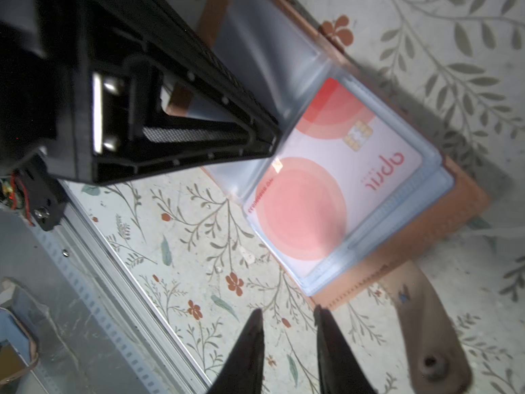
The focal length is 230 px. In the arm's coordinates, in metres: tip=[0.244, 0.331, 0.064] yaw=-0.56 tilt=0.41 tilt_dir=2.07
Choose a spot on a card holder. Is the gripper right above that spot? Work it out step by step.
Card holder: pixel (417, 240)
Going straight down, the gripper lands at: (317, 275)
Error right in the image ≈ 0.047 m
Error up in the image ≈ 0.027 m
Image right, in the arm's axes = (cos(yaw), sin(yaw)) = (cos(-0.56), sin(-0.56)) = (0.847, -0.531)
Image up, in the arm's axes = (-sin(yaw), cos(yaw)) = (0.531, 0.847)
Move = error right * image right + error up * image up = 0.047 * (0.847, -0.531) + 0.027 * (0.531, 0.847) = (0.054, -0.002) m
Target = tip + move = (0.244, 0.331) + (0.054, -0.002) = (0.298, 0.329) m
Distance to move = sqrt(0.054^2 + (-0.002)^2) = 0.054 m
Lined up (within 0.02 m)? 0.054 >= 0.02, so no
